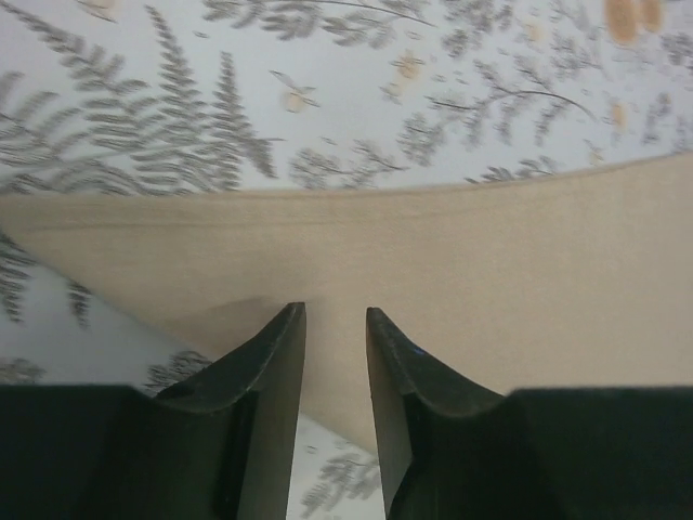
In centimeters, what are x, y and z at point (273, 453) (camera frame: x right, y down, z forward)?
(-1.2, 3.6, 8.1)

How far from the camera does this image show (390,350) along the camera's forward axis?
0.099 meters

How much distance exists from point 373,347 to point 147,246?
8.7cm

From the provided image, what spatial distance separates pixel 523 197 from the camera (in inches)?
9.44

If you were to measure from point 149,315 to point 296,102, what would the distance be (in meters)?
0.100

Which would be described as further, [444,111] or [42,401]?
[444,111]

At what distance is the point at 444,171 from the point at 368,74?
6.0 centimetres

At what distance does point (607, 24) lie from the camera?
0.906 feet

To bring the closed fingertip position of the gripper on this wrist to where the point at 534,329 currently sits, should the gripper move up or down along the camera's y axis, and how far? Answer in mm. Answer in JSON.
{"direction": "down", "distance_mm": 20}

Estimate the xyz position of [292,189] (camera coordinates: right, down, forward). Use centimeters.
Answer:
(-1.8, -3.0, 17.3)

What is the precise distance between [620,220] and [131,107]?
0.982 ft

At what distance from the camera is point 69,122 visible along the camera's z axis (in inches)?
5.35

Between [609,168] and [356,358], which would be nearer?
[356,358]

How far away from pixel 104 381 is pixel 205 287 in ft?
0.150

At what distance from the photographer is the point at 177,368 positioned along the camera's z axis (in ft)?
0.505

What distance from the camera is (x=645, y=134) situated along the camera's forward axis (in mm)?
302

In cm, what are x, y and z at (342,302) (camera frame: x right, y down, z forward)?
(0.2, 1.7, 18.6)

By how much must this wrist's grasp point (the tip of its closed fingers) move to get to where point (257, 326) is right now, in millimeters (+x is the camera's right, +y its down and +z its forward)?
(-30, 6, 16)

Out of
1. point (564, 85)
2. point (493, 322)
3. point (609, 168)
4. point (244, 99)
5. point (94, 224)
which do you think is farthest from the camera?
point (609, 168)

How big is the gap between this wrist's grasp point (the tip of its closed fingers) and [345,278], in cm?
3.9

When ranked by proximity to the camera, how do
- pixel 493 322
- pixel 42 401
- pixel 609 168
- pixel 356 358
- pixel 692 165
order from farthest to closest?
pixel 692 165 > pixel 609 168 > pixel 493 322 > pixel 356 358 > pixel 42 401

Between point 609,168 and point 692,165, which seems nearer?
point 609,168

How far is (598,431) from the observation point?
31 mm

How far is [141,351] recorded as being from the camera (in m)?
0.148

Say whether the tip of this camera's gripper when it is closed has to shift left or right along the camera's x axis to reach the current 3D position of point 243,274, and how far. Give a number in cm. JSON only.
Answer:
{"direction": "left", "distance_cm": 3.5}

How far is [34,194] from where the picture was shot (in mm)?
131

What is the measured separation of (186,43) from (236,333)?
107mm
